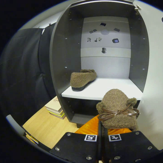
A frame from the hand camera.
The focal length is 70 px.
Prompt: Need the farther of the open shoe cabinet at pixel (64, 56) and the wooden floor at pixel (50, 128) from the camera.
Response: wooden floor

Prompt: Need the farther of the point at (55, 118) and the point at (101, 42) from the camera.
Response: point at (55, 118)

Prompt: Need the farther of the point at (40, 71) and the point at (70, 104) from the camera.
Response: point at (40, 71)

